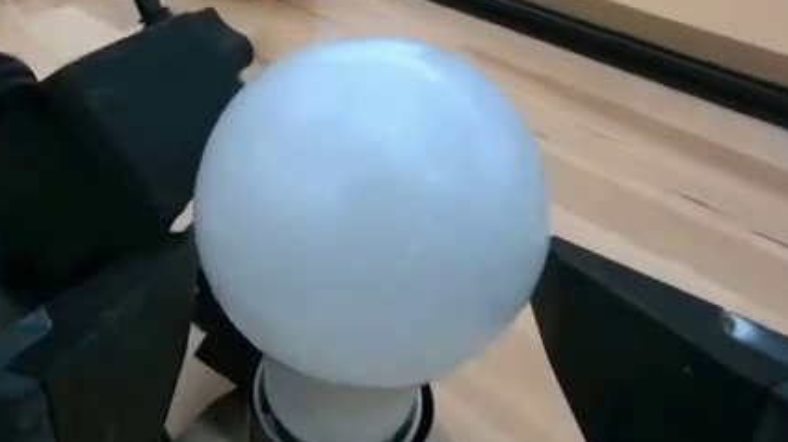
### Locate the lightbulb and estimate the distance from the camera (centimetres).
(x=365, y=205), 8.4 cm

